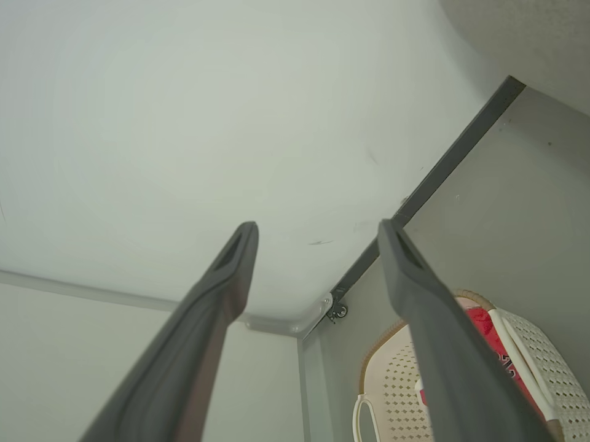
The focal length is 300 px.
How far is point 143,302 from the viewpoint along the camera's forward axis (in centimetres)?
81.5

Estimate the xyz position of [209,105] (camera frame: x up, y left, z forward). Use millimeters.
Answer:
(193, 141, 504)

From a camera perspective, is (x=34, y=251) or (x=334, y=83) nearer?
(x=334, y=83)

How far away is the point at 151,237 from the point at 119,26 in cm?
42.5

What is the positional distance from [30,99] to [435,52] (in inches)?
25.55

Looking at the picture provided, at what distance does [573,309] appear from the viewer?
0.394 meters

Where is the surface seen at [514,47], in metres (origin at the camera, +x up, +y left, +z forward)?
(0.168, -0.212, 0.280)

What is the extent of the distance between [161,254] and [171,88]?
0.405m

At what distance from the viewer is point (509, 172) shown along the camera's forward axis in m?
0.528

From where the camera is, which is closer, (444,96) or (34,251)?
(444,96)

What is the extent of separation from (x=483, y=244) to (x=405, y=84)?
31.7 centimetres

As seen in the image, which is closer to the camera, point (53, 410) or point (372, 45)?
point (372, 45)

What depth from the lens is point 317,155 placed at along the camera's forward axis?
588mm

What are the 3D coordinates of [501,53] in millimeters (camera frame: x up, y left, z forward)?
(188, -231, 327)

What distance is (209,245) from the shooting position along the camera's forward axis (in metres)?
0.728

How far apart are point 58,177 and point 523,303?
2.729 feet

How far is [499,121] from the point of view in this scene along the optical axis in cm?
56.7

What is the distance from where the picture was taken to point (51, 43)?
422 mm

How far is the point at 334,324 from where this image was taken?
0.913 m

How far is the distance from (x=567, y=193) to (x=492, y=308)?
24.6 centimetres

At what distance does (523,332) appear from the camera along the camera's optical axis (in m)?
0.346

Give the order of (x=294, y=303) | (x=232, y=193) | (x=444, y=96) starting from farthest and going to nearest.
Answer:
(x=294, y=303)
(x=232, y=193)
(x=444, y=96)

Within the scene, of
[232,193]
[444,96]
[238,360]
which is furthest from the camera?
[238,360]
